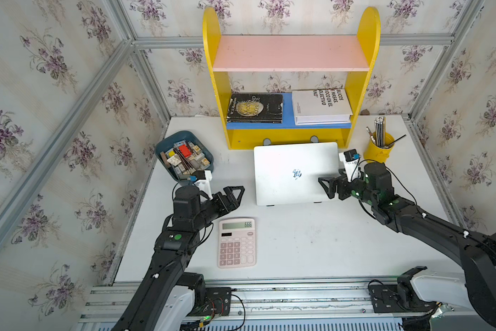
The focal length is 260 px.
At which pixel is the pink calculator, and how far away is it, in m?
(237, 237), 0.844 m
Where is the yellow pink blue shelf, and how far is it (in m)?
(228, 54), 0.855 m
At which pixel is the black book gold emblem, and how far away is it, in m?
(243, 108), 1.042 m
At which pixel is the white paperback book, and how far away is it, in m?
(308, 107), 1.011 m
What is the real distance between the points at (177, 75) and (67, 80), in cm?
44.5
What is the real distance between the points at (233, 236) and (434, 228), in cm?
58.3
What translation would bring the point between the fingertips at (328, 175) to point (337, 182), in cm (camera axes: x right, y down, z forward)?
0.8, 0.9, -9.4
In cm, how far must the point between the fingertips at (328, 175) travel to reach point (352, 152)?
14.2
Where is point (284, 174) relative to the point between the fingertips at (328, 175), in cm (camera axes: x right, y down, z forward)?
-14.6, 0.5, 5.7
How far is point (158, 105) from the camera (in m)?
1.179
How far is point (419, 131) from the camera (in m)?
1.242
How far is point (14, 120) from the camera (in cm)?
55.5
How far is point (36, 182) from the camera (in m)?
0.562
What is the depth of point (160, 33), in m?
0.966
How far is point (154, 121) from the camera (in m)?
1.164
